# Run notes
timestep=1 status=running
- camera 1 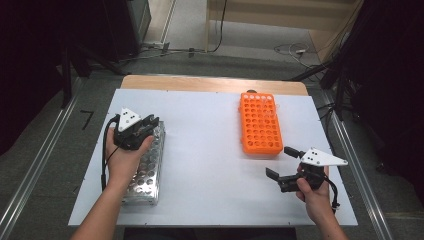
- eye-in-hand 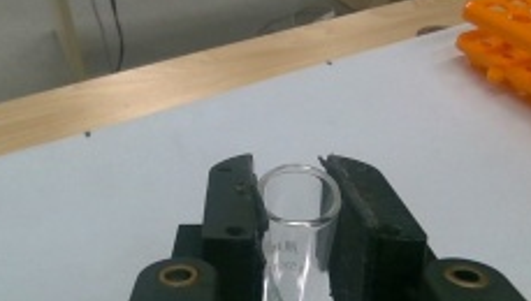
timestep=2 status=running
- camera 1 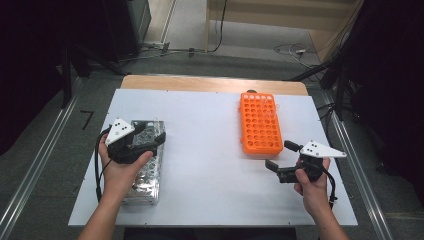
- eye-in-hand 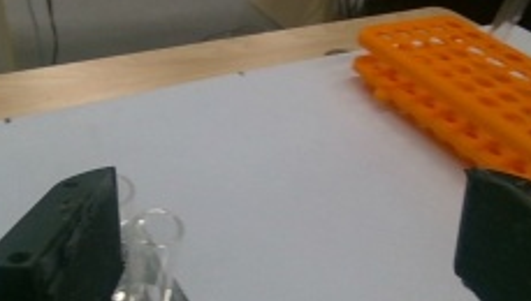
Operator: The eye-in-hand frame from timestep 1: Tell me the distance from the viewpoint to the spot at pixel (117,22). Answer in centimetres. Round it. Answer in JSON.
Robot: {"answer_cm": 145}
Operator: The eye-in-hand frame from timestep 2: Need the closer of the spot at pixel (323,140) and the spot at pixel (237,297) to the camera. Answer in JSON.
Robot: {"answer": "spot at pixel (237,297)"}
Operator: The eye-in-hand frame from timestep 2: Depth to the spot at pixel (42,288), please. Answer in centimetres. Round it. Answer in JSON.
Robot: {"answer_cm": 6}
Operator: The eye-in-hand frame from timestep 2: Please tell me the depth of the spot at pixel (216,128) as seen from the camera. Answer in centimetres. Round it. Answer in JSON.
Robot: {"answer_cm": 39}
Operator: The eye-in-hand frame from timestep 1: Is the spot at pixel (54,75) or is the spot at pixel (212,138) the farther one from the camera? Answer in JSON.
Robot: {"answer": "spot at pixel (54,75)"}
